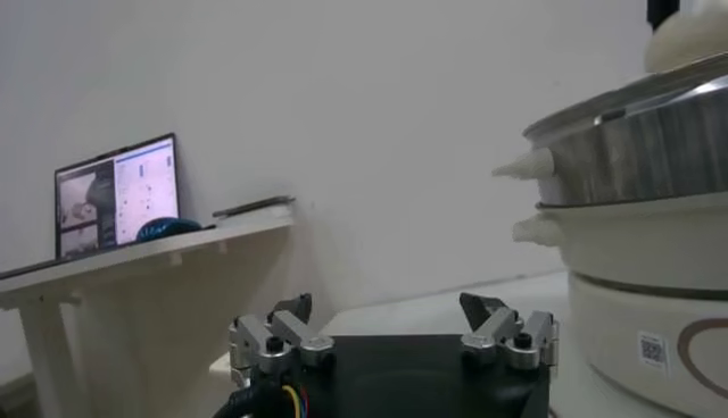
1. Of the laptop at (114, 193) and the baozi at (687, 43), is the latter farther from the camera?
no
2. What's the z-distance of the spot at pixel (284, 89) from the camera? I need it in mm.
739
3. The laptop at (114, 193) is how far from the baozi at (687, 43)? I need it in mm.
944
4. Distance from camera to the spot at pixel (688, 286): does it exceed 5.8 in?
yes
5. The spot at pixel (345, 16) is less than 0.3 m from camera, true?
no
